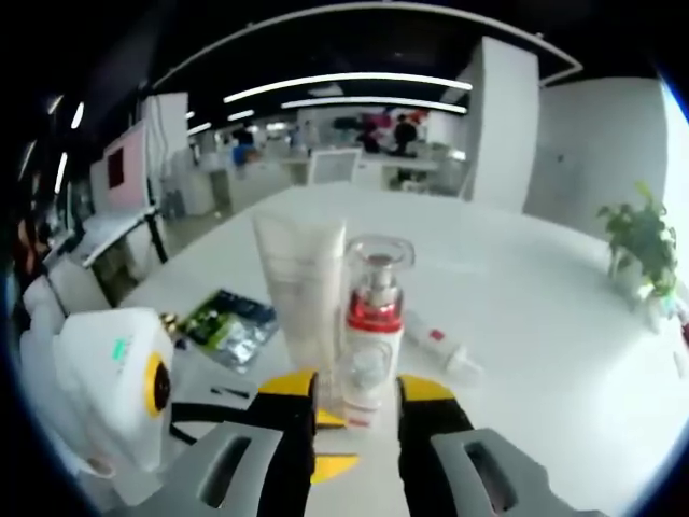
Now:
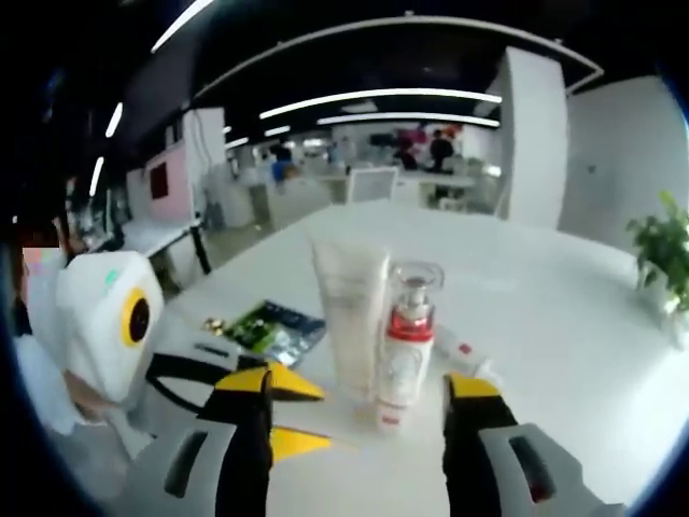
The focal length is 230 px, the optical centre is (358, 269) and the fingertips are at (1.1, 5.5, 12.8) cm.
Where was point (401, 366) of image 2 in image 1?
[367, 362]
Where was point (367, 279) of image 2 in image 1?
[317, 258]
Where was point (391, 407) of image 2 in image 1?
[358, 408]
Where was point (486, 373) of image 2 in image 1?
[462, 361]
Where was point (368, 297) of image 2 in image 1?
[320, 280]
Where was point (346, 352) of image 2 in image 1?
[300, 345]
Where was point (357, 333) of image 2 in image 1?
[311, 323]
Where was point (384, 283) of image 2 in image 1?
[340, 263]
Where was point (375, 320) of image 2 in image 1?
[331, 307]
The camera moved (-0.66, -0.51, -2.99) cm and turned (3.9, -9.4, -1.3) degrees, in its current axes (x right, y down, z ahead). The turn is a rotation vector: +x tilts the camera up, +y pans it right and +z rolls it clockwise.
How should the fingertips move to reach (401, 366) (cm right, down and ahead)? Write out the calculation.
Same point in image 1: (367, 362)
Lens distortion: too large to triangulate
Estimated depth ≈ 15.2 cm
Right of the camera ≈ 3.1 cm
Down from the camera ≈ 7.0 cm
Offset = (right, down, depth) - fingertips = (3.1, 7.0, 15.2) - (1.1, 5.5, 12.8) = (2.0, 1.5, 2.4) cm
Would the fingertips close on that exact spot? no
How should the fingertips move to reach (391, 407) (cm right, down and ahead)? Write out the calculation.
Same point in image 1: (358, 408)
Lens distortion: too large to triangulate
Estimated depth ≈ 15.5 cm
Right of the camera ≈ 2.6 cm
Down from the camera ≈ 10.9 cm
Offset = (right, down, depth) - fingertips = (2.6, 10.9, 15.5) - (1.1, 5.5, 12.8) = (1.5, 5.4, 2.7) cm
Would the fingertips close on that exact spot? no
